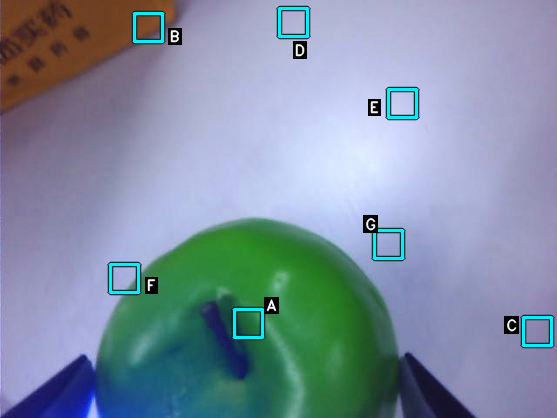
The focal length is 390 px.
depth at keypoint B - 203 mm
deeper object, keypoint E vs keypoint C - Keypoint E
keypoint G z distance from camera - 158 mm
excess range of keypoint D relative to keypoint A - 114 mm
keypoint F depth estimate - 173 mm
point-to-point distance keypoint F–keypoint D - 145 mm
